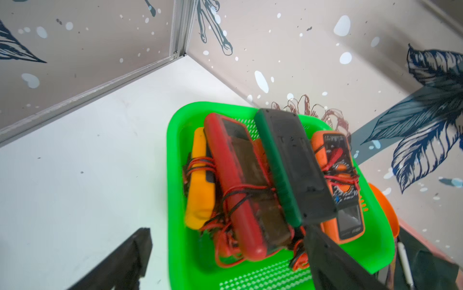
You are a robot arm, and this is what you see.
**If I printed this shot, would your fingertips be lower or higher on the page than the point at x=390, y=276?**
higher

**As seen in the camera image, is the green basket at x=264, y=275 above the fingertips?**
no

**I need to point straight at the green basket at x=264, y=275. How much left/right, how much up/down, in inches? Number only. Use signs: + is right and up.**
[2.0, -6.7]

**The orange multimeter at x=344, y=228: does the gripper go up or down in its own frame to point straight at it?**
down

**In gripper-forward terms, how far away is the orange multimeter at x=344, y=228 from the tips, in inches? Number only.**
4.4

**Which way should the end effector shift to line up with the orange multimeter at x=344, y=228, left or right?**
right

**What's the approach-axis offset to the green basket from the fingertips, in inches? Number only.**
2.4

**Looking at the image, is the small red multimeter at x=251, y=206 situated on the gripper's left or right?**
right

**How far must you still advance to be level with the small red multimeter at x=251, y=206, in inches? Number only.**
2.7

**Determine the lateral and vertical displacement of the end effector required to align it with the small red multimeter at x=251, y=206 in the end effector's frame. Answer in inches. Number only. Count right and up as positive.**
[1.0, -2.1]

